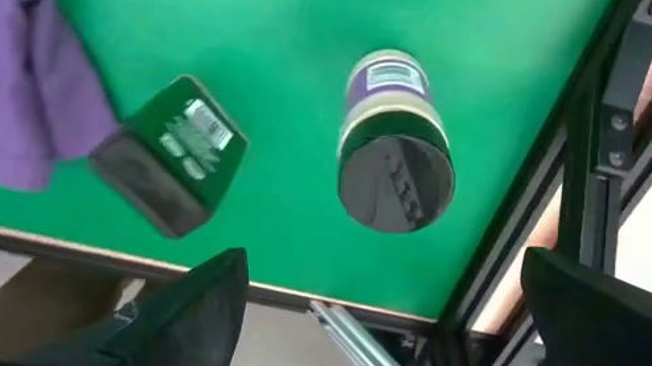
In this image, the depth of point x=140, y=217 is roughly 33.2 centimetres.
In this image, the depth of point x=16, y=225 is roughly 35.0 centimetres.
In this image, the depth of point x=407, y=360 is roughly 35.2 centimetres.
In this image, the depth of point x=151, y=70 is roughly 26.6 centimetres.
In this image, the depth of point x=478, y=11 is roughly 23.0 centimetres.
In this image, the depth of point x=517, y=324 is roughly 33.4 centimetres.
